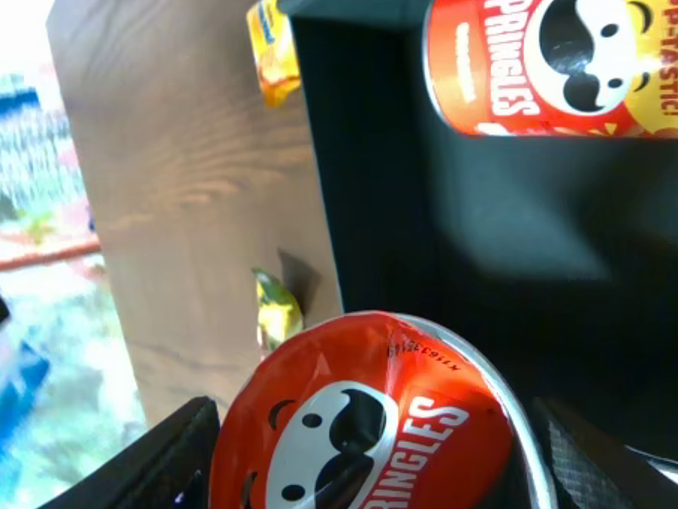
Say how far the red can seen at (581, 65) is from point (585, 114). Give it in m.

That's roughly 0.015 meters.

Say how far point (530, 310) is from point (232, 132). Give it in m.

That's roughly 0.301 meters.

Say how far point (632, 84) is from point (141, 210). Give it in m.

That's roughly 0.626 meters.

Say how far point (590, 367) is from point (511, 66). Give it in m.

That's roughly 0.152 meters.

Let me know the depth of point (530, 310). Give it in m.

Looks like 0.244 meters.

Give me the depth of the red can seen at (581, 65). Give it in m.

Its depth is about 0.129 meters.

